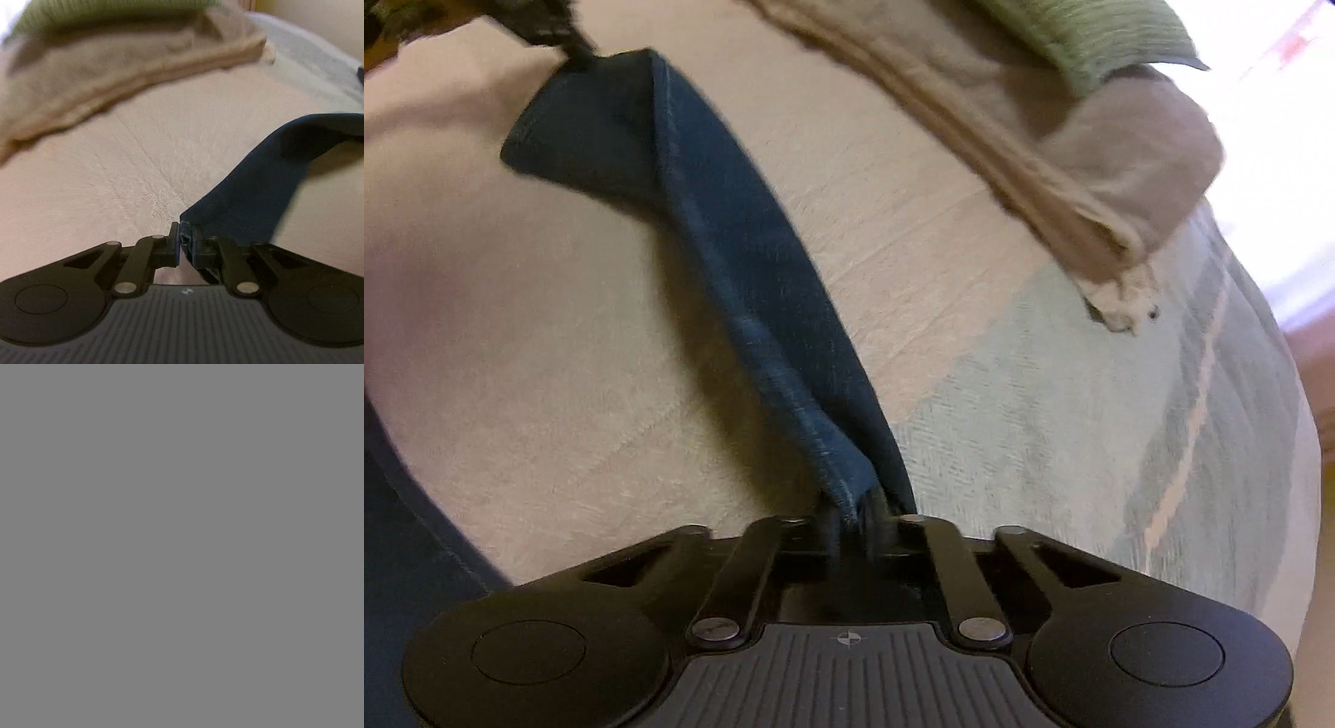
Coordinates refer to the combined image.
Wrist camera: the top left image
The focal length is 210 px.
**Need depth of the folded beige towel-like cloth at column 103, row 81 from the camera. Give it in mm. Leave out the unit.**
324

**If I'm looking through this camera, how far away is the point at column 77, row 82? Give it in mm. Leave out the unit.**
304

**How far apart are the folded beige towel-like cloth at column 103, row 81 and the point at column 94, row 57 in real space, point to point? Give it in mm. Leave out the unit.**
54

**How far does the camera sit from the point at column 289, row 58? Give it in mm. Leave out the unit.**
555

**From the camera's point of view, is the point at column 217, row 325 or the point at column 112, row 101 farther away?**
point at column 112, row 101

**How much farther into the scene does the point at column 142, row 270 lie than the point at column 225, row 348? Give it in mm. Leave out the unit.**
36

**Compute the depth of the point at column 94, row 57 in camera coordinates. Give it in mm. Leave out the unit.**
304

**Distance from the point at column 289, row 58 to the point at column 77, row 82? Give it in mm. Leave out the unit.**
658

